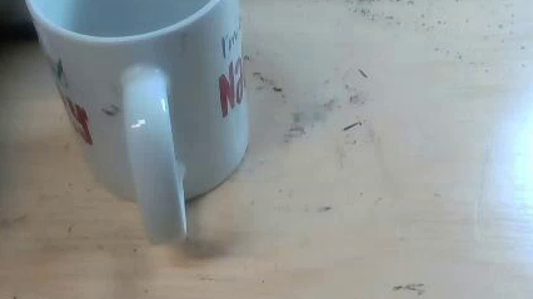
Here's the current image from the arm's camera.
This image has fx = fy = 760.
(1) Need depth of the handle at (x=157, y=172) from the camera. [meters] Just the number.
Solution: 0.272
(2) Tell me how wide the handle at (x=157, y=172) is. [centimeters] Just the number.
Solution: 1.6
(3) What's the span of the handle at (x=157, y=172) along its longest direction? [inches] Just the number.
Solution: 2.6
